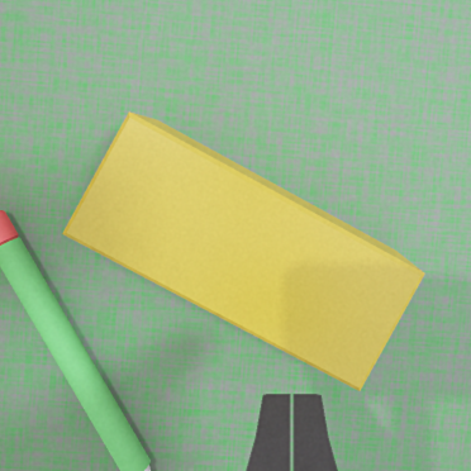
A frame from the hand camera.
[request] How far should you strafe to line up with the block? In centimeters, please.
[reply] Left 1.5 centimeters
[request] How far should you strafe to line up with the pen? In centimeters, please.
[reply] Left 8.4 centimeters
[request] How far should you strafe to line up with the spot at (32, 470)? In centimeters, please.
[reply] Left 10.0 centimeters
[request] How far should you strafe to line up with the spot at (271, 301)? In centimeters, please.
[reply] Left 0.6 centimeters
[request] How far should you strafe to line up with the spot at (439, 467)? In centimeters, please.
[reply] Right 5.9 centimeters
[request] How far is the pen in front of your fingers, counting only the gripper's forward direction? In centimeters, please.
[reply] Approx. 5.6 centimeters
